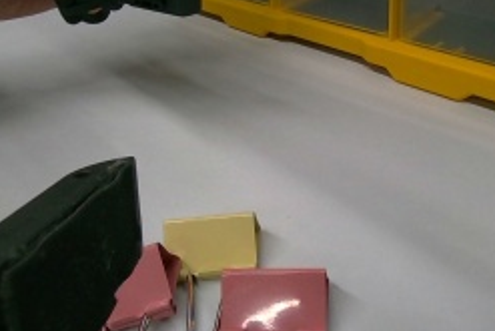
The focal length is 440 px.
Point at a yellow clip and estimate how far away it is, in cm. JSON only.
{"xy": [213, 241], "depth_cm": 19.2}
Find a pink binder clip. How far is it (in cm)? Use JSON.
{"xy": [275, 301], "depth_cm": 16.8}
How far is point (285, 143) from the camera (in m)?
0.264
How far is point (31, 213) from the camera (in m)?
0.069
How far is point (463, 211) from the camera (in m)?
0.208
